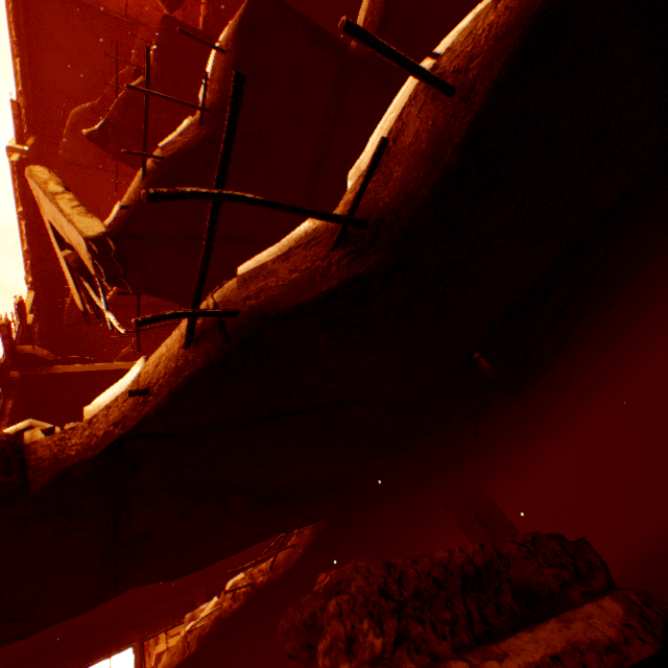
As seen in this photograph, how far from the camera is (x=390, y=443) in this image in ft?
11.9

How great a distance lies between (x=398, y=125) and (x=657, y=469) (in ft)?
40.4

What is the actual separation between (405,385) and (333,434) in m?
0.77

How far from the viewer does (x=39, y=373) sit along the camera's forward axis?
10586 millimetres

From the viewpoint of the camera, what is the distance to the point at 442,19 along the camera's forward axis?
409cm

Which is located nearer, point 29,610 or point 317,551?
point 29,610

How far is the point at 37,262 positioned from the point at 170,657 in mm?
15015

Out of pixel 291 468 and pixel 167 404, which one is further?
pixel 291 468

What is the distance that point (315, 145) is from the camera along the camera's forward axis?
453 centimetres

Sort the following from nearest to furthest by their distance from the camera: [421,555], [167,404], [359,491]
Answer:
[167,404] < [421,555] < [359,491]

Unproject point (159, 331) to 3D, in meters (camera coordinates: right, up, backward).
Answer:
(-6.12, 0.09, -11.69)

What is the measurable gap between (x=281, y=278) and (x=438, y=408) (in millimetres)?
2378

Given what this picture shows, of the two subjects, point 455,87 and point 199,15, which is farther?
point 199,15

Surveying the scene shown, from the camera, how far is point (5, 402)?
923cm

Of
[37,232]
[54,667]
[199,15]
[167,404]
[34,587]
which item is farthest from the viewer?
[37,232]

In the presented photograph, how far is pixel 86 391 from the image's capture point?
11711 mm

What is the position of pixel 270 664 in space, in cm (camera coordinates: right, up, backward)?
(-177, -927, -938)

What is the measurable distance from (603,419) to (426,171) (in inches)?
477

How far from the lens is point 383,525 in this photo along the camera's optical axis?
6059 millimetres

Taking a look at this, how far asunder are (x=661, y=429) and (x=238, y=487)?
11459 mm

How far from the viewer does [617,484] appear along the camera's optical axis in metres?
9.77

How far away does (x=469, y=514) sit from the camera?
511 cm

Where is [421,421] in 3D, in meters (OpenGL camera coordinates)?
(0.88, -0.88, -3.37)
